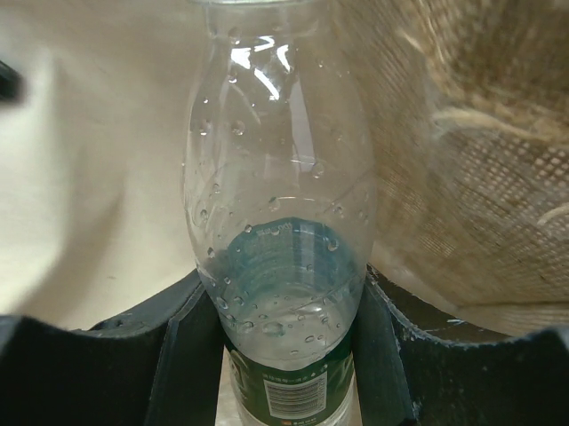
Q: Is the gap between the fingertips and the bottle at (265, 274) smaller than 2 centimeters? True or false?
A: False.
